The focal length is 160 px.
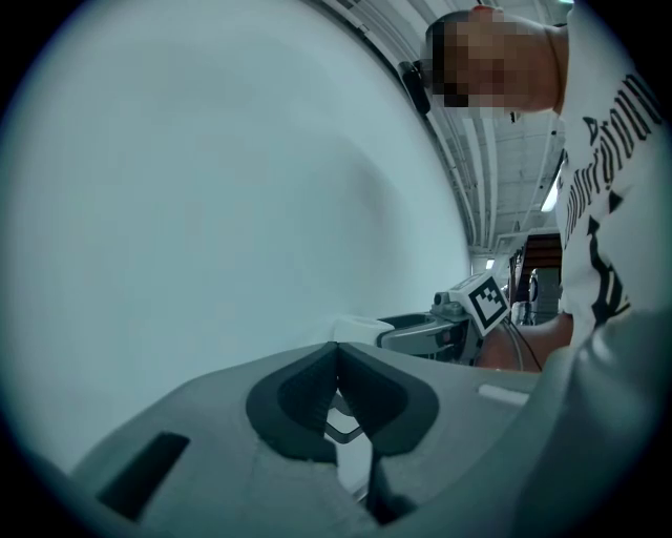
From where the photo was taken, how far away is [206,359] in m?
0.130

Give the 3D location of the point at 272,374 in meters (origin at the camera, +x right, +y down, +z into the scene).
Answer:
(-0.029, 0.049, 0.061)

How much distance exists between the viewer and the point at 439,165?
1.073 m

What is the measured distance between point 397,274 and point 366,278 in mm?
145

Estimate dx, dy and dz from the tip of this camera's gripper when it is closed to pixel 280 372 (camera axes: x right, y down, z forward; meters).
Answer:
(-0.034, -0.004, -0.047)

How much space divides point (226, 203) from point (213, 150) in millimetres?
70

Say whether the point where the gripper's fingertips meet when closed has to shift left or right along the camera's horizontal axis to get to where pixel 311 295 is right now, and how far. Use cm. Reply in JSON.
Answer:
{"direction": "left", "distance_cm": 4.5}

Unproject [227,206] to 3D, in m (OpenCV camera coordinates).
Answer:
(-0.123, -0.067, 0.151)

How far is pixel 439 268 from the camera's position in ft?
2.622

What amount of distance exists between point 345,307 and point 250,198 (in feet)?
0.739

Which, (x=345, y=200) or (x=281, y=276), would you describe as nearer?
(x=281, y=276)

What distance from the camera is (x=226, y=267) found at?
152 mm

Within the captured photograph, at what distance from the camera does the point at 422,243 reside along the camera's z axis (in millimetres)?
584

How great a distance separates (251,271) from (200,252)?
0.060 metres

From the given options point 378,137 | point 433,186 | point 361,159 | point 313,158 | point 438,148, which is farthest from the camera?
point 438,148

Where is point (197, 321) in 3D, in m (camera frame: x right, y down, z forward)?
(-0.145, 0.057, 0.129)

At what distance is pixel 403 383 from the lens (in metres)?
0.057

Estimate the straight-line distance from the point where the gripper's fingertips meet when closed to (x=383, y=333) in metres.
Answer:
0.090

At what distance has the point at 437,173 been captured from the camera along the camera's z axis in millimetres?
955

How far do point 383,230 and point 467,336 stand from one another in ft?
0.929

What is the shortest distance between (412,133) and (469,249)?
3.755 m

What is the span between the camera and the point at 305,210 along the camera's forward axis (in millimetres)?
221

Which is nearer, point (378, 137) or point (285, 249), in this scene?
point (285, 249)

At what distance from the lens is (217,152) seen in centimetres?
13.6

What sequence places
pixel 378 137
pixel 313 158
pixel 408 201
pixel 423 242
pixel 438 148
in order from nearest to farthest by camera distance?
pixel 313 158 → pixel 378 137 → pixel 408 201 → pixel 423 242 → pixel 438 148

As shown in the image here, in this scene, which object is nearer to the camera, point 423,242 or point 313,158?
point 313,158

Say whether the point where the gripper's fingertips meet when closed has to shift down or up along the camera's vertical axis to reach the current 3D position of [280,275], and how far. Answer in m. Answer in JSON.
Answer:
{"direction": "up", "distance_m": 0.041}
